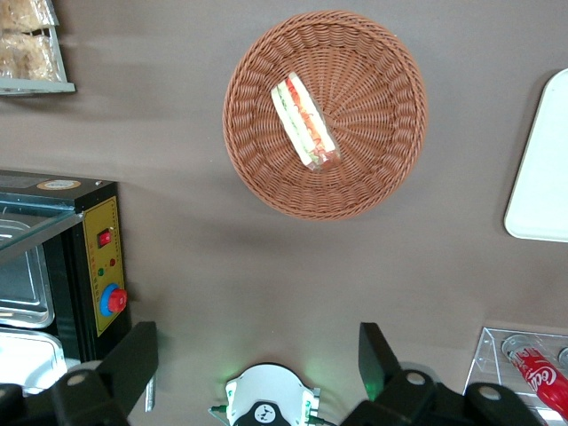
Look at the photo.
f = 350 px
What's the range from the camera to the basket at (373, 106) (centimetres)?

I'd say 52.3cm.

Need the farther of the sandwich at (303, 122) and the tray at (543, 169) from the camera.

Looks like the tray.

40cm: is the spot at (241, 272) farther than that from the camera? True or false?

true

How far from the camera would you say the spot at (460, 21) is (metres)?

It's about 0.488m away.

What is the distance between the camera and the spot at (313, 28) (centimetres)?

Its depth is about 47.1cm.

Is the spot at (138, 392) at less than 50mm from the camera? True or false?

false

